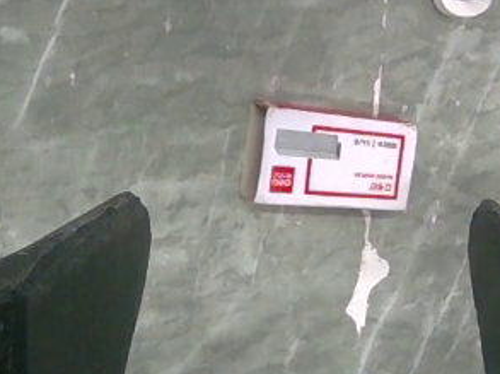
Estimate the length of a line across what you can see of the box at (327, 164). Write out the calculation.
Physical size ≈ 3.7 cm
Edge pixels: (323, 206), (334, 111)
Size in the image = sqrt((334 - 323)^2 + (206 - 111)^2) = 96 px
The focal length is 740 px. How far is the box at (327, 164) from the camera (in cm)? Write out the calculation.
Depth = focal length * physical size / size in the image = 740 * 3.7 / 96 = 28.5 cm
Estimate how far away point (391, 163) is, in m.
0.302
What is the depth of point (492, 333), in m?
0.128
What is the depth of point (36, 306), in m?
0.093
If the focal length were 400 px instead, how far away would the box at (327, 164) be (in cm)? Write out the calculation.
Depth = focal length * physical size / size in the image = 400 * 3.7 / 96 = 15.4 cm
